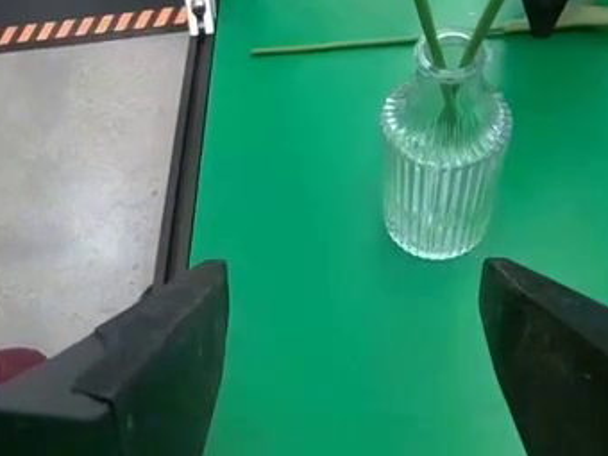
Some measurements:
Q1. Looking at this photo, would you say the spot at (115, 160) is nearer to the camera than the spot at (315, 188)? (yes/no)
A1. No.

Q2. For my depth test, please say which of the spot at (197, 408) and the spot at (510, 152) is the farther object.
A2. The spot at (510, 152).

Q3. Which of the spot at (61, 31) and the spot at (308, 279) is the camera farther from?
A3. The spot at (61, 31).

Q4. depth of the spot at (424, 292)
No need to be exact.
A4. 12 inches.

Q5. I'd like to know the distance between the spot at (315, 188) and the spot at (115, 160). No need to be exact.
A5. 48 inches.

